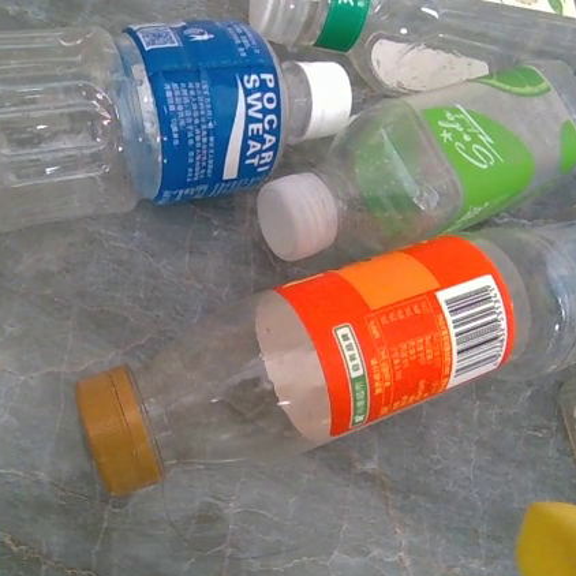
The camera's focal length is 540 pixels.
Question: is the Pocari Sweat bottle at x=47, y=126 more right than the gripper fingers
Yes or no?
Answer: no

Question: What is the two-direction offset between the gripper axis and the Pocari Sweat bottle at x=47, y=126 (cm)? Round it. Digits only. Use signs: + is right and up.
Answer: [-6, 6]

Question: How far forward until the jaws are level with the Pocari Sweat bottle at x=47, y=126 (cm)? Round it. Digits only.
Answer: 10

